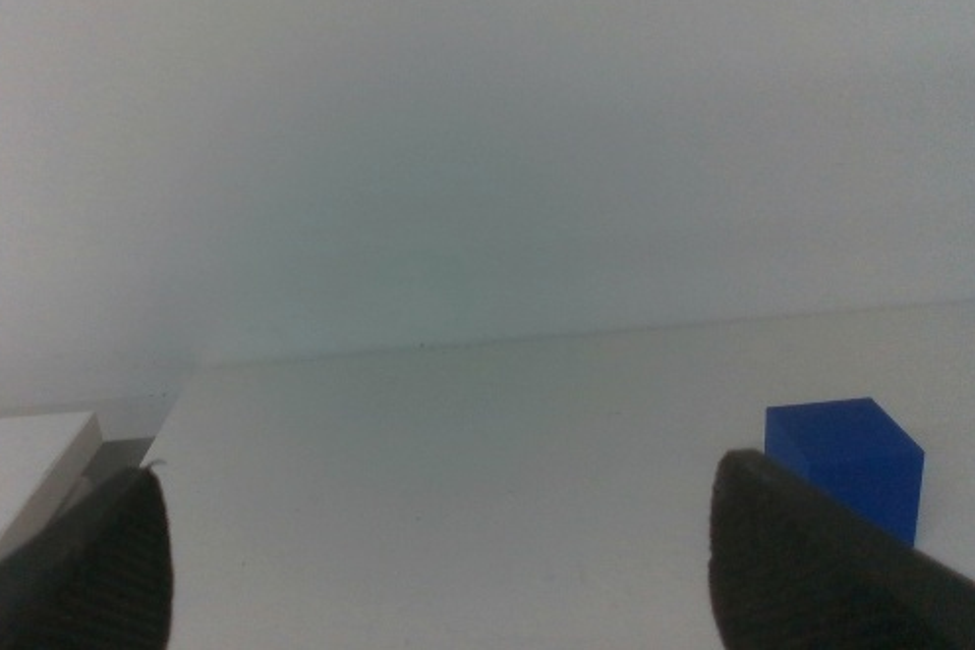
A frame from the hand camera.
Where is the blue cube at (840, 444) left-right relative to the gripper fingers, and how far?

right: 0.183 m

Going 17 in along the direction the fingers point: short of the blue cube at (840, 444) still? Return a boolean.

false

